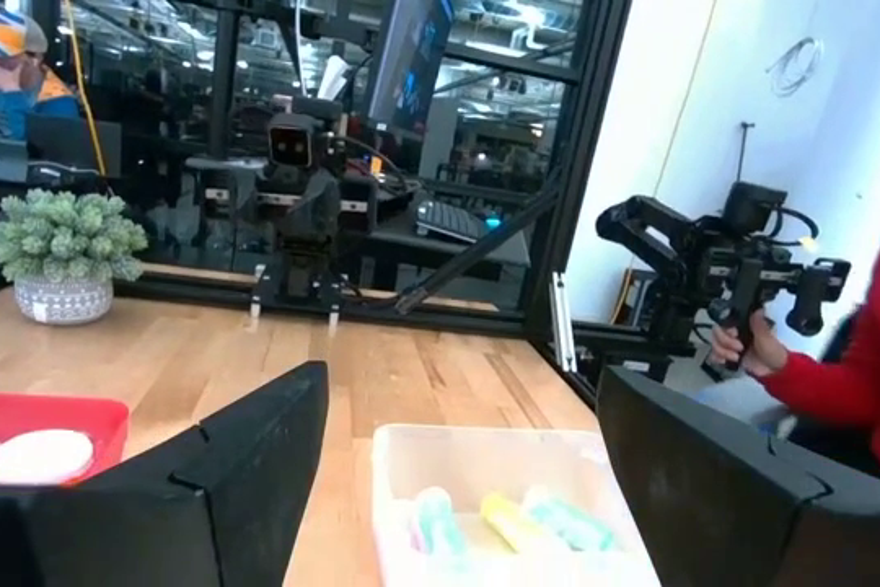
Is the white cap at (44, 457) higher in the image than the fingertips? No
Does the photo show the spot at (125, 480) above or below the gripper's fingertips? Below
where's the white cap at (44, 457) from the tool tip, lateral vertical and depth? Left 8.2 inches / down 4.7 inches / forward 5.3 inches
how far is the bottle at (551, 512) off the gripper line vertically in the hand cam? Down 8.7 inches
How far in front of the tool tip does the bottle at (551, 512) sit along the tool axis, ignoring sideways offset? 8.2 inches
